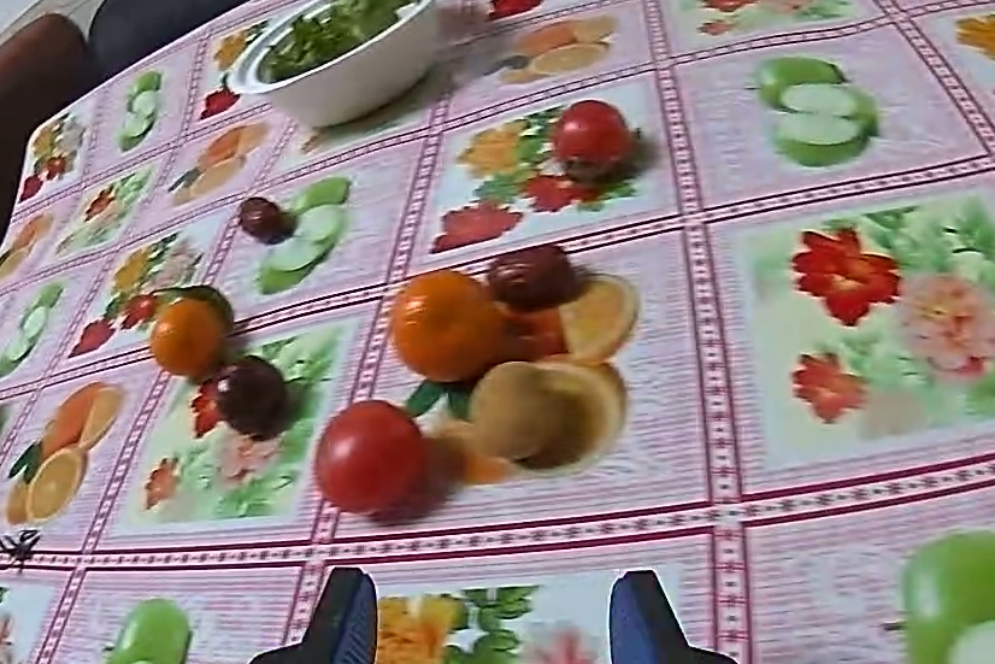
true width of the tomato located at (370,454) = 3.5 cm
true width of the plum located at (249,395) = 3.1 cm
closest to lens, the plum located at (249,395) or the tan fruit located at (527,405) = The tan fruit
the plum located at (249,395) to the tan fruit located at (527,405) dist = 11.4 cm
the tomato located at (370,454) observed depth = 21.0 cm
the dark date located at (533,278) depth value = 25.2 cm
